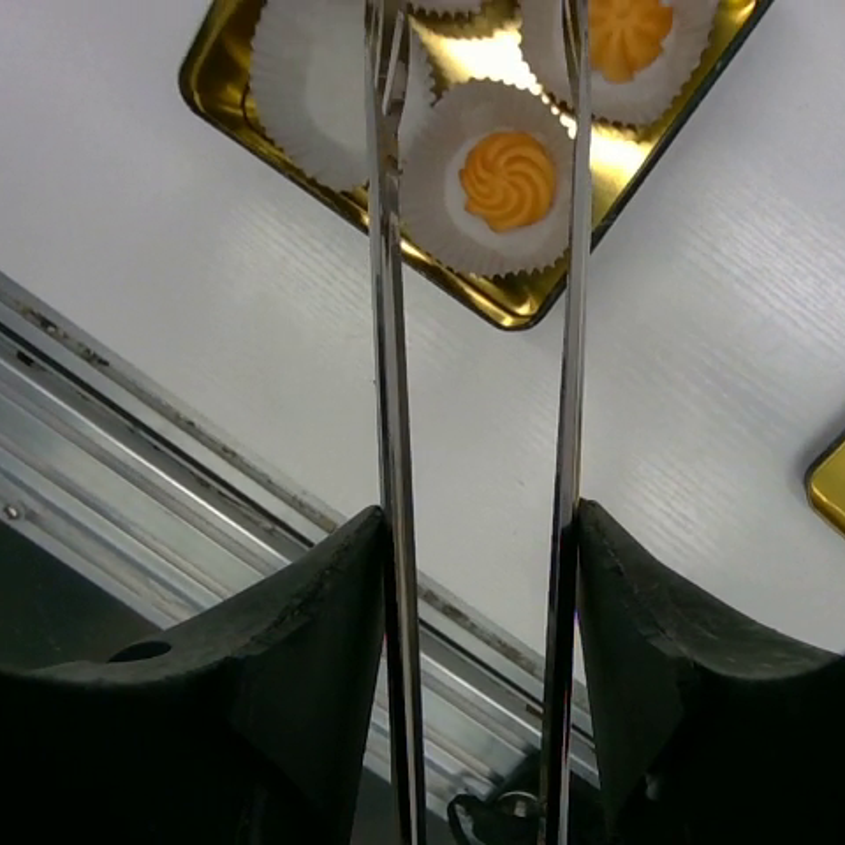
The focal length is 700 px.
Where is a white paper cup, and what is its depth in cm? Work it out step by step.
Pixel: (477, 110)
Edges: (482, 273), (490, 81)
Size in the image = sqrt((490 - 482)**2 + (273 - 81)**2) = 192 px
Real size ~ 7.4 cm
Depth = focal length * real size / size in the image = 700 * 7.4 / 192 = 27.0 cm
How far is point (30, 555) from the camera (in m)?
0.405
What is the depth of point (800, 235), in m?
0.297
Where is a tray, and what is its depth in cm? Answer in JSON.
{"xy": [215, 69], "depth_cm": 27.7}
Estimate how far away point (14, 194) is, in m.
0.344
